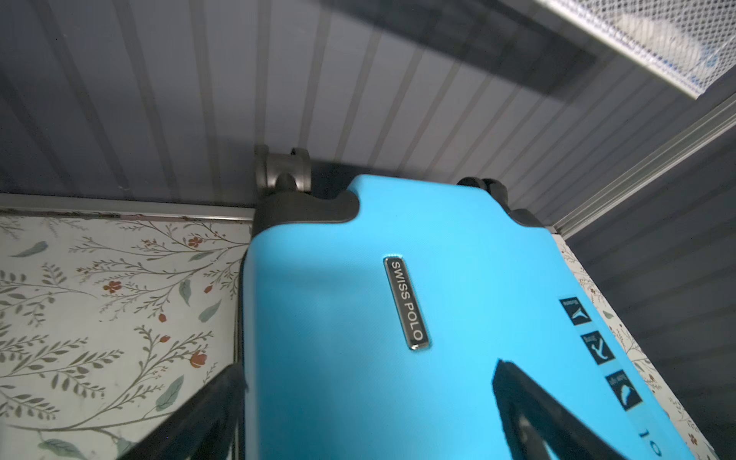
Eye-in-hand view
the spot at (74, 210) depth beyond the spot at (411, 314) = 16.8 cm
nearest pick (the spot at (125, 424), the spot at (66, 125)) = the spot at (125, 424)
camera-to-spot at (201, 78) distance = 27.7 cm
